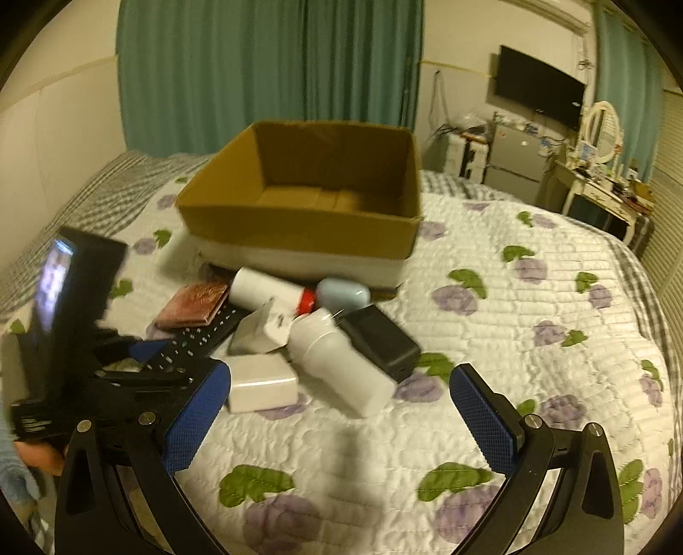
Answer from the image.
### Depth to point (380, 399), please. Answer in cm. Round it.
17 cm

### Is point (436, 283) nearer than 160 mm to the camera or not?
no

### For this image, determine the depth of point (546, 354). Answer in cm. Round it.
19 cm

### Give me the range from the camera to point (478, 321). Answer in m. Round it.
0.24 m

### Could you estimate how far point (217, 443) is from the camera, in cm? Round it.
14 cm

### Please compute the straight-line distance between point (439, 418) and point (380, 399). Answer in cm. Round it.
5 cm

